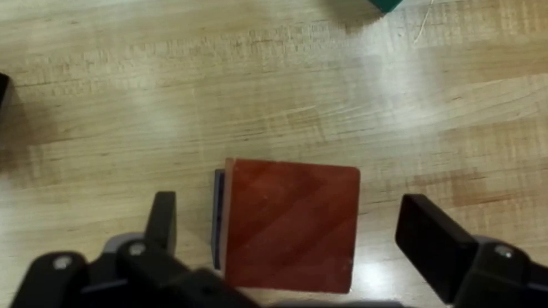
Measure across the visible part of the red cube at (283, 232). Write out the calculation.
Real size: about 5.0 cm
Edge pixels: (280, 289), (289, 161)
Size in the image = sqrt((289 - 280)^2 + (289 - 161)^2) = 128 px
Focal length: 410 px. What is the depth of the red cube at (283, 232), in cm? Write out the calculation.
Distance = focal length * real size / size in the image = 410 * 5.0 / 128 = 16.0 cm
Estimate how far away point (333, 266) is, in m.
0.160
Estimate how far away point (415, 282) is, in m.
0.263
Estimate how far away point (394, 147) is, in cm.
26.0
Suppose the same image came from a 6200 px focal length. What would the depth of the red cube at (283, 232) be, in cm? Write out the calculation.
Distance = focal length * real size / size in the image = 6200 * 5.0 / 128 = 242.2 cm
